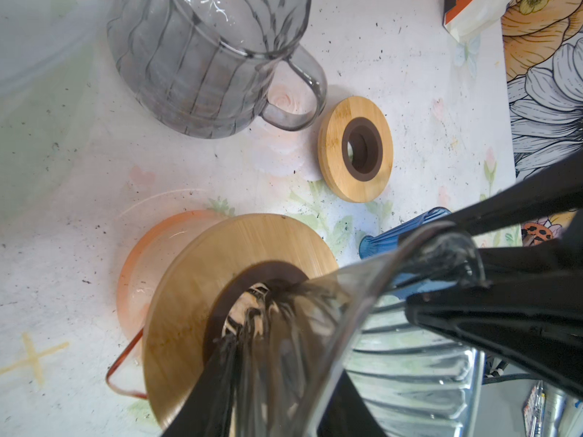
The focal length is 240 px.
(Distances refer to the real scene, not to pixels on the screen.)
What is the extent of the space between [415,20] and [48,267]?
0.472 metres

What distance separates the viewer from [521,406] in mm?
627

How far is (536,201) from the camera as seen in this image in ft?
0.278

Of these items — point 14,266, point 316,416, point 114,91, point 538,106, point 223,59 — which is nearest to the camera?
point 316,416

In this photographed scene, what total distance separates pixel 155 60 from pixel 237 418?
0.156 m

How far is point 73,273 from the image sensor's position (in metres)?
0.147

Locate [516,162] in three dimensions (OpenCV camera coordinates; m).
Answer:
(0.536, -0.128, 0.627)

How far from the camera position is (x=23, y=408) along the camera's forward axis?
137 millimetres

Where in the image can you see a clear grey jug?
[206,68]

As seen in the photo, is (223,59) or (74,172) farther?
(74,172)

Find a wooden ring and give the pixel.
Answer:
[198,302]

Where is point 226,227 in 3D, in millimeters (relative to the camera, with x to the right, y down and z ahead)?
(-27, 3, 99)

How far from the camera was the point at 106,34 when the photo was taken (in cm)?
14.9

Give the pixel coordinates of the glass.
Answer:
[406, 359]

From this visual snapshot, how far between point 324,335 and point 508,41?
77.5cm

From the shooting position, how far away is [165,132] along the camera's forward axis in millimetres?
173

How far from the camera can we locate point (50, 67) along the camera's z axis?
0.136 metres

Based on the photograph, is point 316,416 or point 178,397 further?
point 178,397

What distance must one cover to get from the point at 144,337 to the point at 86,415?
0.440 feet

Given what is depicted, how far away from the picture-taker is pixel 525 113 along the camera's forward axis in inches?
22.95
